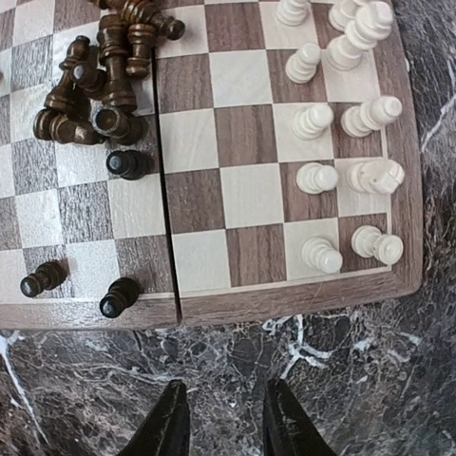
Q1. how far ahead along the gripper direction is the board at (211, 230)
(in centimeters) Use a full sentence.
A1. Measured along the approach axis, the fingertips are short of the board at (211, 230) by 8.5 centimeters.

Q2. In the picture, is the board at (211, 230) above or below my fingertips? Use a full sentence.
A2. In the picture, the board at (211, 230) is above the fingertips.

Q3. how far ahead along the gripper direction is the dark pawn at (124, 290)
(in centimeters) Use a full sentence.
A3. Measured along the approach axis, the fingertips are short of the dark pawn at (124, 290) by 6.5 centimeters.

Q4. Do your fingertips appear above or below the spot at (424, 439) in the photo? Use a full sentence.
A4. The fingertips appear above the spot at (424, 439) in the photo.

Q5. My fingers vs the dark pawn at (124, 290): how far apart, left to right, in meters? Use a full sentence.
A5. The lateral move that lines the hand up with the dark pawn at (124, 290) is 0.050 meters to the left.

